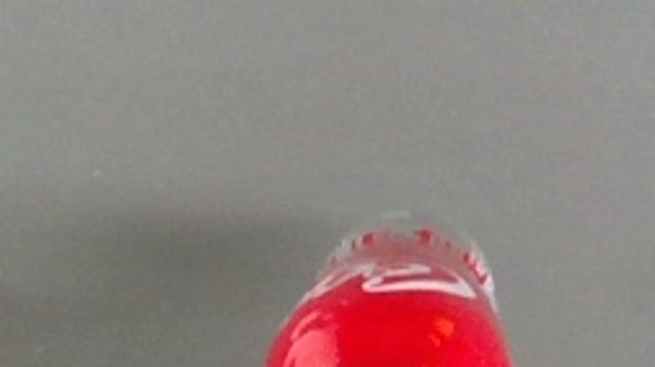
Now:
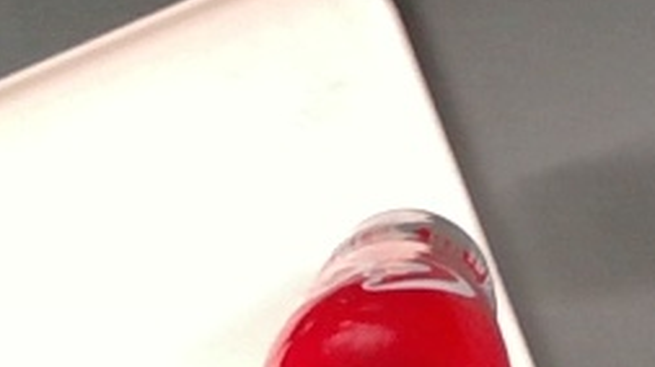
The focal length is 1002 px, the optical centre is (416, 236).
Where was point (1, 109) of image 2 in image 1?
out of view
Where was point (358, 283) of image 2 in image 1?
moved
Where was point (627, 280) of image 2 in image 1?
out of view
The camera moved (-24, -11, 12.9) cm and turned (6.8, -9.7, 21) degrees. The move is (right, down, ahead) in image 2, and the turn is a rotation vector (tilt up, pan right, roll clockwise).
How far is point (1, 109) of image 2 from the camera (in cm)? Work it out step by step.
Same point in image 1: out of view, so can't triangulate
Depth ~ 39.8 cm
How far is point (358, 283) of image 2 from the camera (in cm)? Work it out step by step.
Same point in image 1: it moved, so can't triangulate
Depth ~ 19.7 cm
